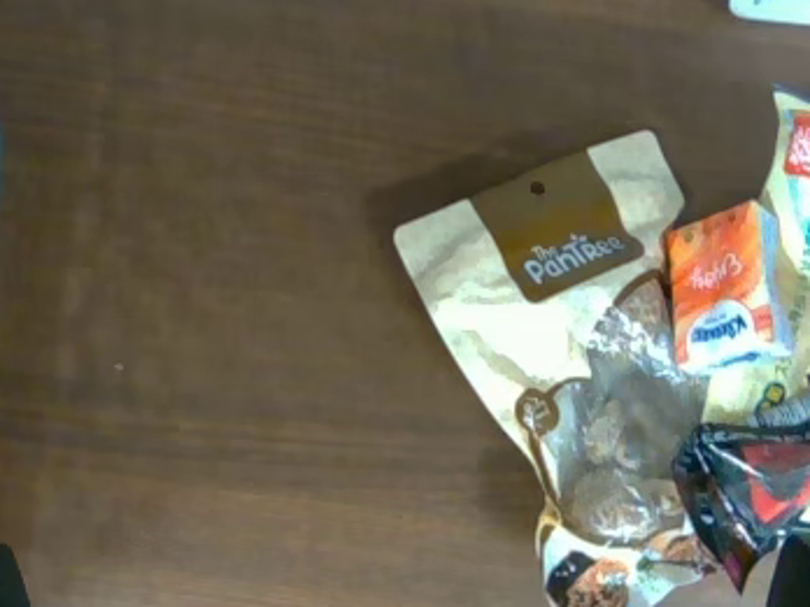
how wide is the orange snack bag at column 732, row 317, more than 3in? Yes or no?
no
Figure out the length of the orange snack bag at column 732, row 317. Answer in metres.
about 0.072m
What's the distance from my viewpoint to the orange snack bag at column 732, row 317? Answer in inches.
about 13.8in
